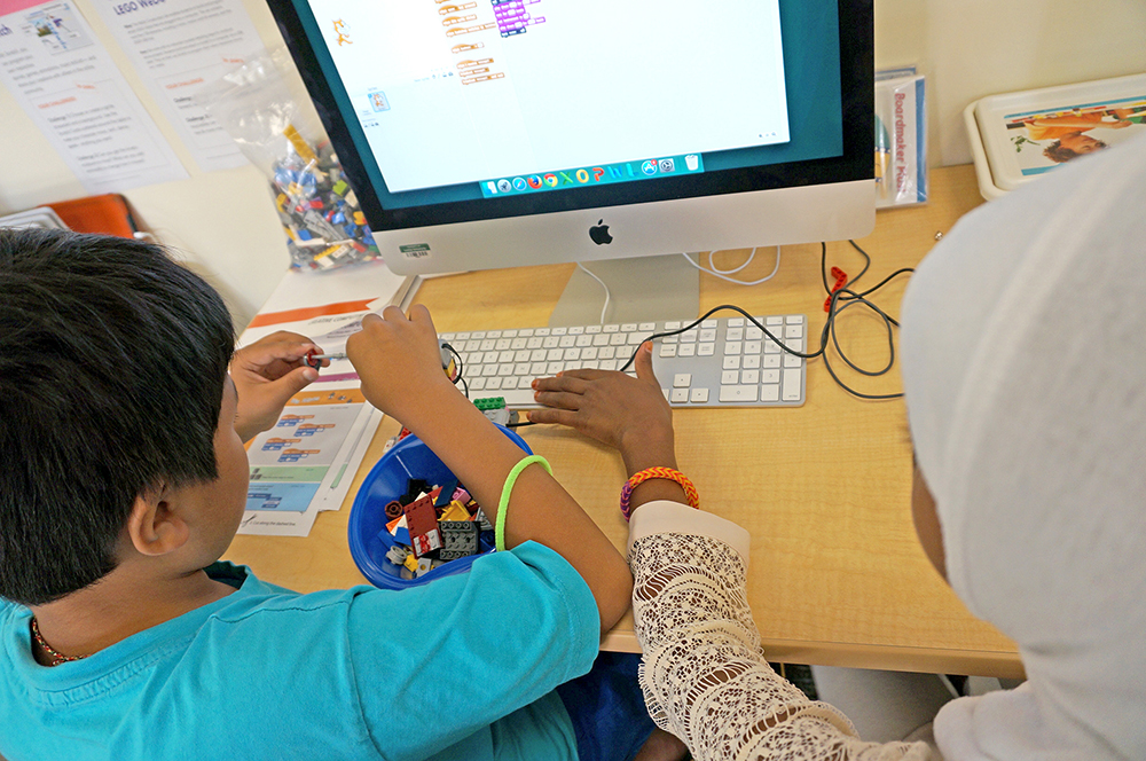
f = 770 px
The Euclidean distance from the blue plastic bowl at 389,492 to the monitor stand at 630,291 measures 39.3 cm.
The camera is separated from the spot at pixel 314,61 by 83.2 cm.
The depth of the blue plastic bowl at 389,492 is 78.6 cm.
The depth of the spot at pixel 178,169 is 130.0 cm.
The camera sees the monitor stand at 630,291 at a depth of 97.2 cm.
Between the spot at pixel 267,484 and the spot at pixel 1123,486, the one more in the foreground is the spot at pixel 1123,486.
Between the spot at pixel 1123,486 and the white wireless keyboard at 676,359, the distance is 51.9 cm.
